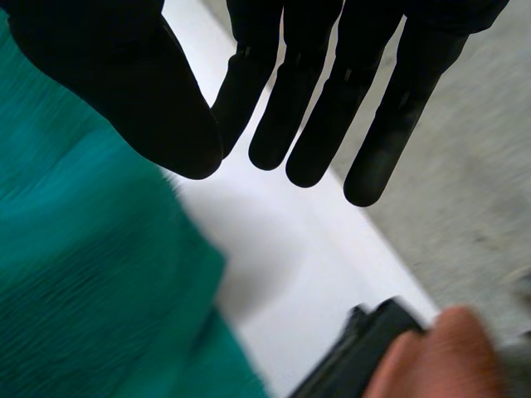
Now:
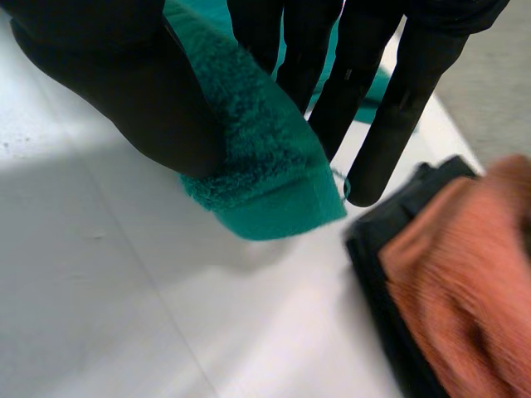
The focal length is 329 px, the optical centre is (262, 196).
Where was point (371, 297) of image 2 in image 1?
out of view
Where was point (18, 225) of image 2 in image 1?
out of view
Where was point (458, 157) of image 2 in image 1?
[395, 301]
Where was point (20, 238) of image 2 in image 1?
out of view
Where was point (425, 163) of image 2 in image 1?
[358, 307]
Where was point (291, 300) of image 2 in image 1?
out of view
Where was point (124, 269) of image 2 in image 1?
out of view
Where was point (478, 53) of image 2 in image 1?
[400, 178]
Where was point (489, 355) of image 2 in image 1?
out of view
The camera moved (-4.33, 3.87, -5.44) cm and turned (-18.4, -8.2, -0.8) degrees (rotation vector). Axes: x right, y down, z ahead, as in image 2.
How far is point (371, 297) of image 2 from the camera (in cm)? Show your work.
In image 1: out of view, so can't triangulate
Depth ≈ 20.5 cm
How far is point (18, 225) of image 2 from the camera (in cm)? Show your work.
In image 1: out of view, so can't triangulate
Depth ≈ 11.6 cm
